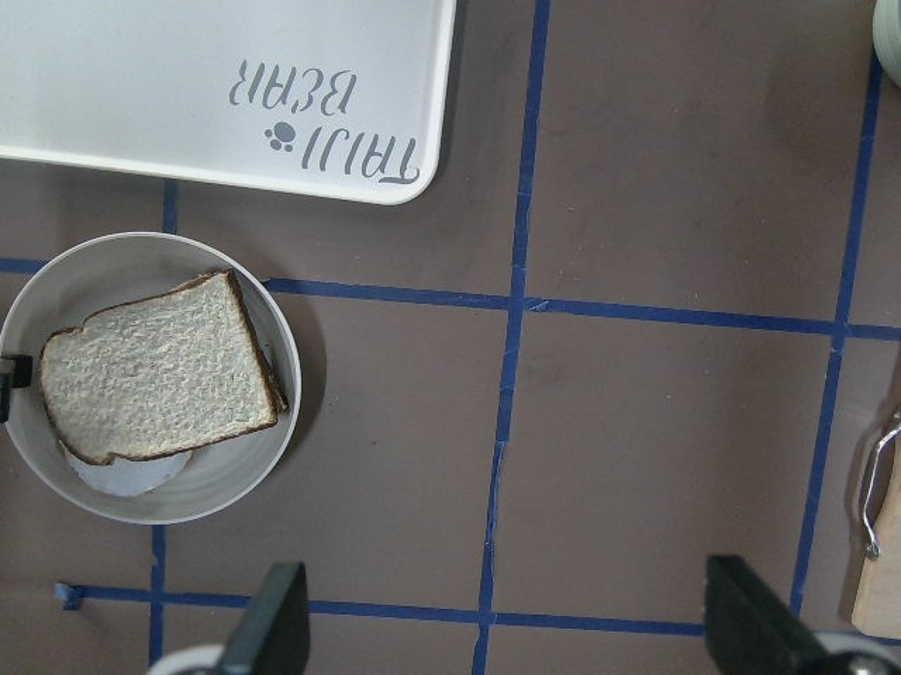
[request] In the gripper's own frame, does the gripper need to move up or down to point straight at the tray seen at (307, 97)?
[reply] Up.
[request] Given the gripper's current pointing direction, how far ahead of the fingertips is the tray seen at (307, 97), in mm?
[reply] Around 306mm.
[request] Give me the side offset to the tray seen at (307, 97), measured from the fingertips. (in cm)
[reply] Left by 11.2cm.
